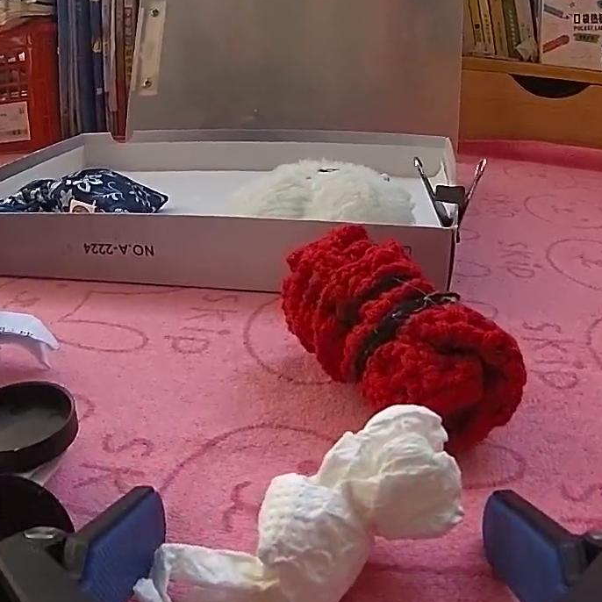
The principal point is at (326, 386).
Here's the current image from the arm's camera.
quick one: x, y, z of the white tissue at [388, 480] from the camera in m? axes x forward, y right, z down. (0.123, 0.011, 0.026)
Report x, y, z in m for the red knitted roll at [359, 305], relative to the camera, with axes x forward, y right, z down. (0.200, 0.009, -0.012)
